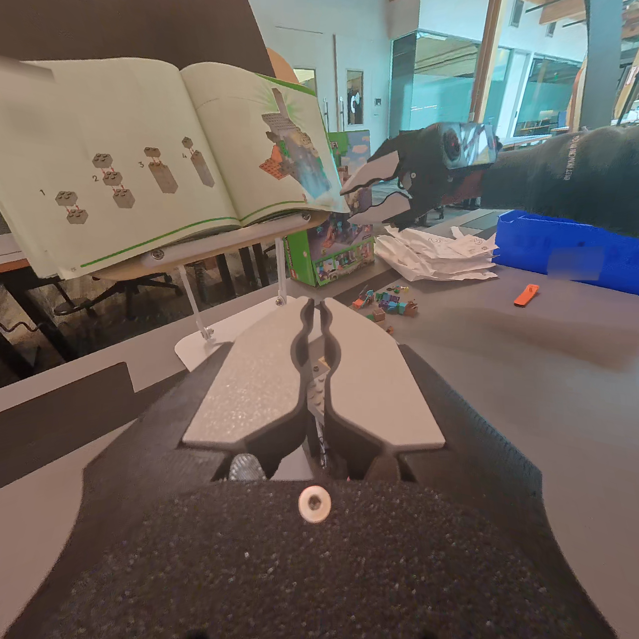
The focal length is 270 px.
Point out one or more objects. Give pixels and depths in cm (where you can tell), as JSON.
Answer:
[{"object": "green toy box", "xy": [328, 252], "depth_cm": 55.0}, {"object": "grey table", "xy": [518, 380], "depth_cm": 31.6}, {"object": "orange brick separator", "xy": [526, 294], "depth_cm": 45.5}, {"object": "blue bin", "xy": [553, 242]}, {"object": "small grey studded plate", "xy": [319, 387]}, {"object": "open instruction booklet", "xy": [138, 155], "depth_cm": 26.2}]

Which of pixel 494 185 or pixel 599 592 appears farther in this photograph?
pixel 494 185

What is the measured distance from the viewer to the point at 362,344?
94 millimetres

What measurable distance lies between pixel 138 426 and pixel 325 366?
0.934 ft

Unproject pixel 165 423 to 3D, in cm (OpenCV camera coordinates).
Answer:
(-3.8, 2.6, 6.6)

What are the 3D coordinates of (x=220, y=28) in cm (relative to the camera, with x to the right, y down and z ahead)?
(-11.8, -34.8, 32.0)

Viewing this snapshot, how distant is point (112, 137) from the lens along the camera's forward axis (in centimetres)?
25.4

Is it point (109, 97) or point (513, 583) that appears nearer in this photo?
point (513, 583)

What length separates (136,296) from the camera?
2.204 meters

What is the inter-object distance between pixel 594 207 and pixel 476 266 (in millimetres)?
260

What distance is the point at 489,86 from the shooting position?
4070 millimetres

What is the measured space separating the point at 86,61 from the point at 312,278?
1.300 ft

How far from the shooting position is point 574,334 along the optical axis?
1.225 feet

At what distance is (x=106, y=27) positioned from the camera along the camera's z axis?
26.0cm

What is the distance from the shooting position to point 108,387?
0.365 m

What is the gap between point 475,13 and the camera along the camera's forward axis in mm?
4767

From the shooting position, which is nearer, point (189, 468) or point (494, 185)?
point (189, 468)

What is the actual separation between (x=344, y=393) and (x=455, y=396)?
0.031 m
